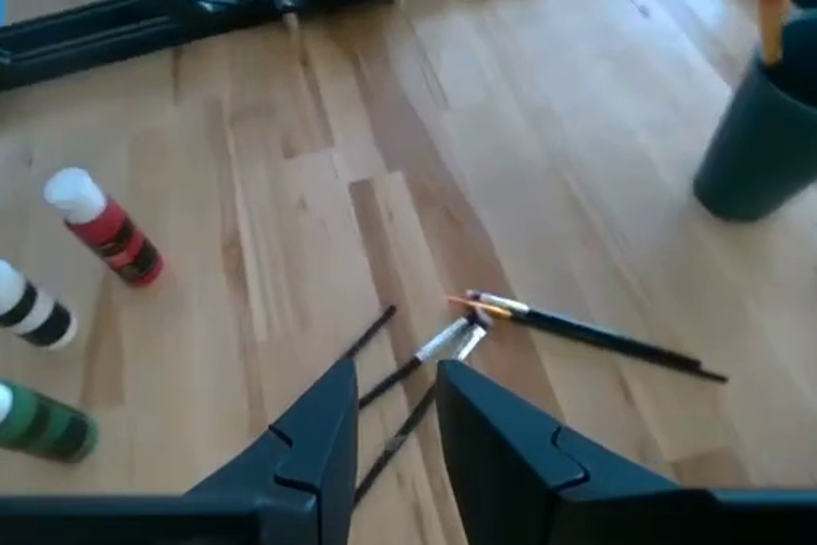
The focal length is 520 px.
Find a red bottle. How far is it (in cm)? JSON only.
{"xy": [100, 224], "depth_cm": 32.3}
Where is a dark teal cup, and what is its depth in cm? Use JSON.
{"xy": [787, 135], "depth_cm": 27.8}
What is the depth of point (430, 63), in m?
0.457
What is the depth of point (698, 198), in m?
0.361
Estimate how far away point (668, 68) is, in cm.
42.3
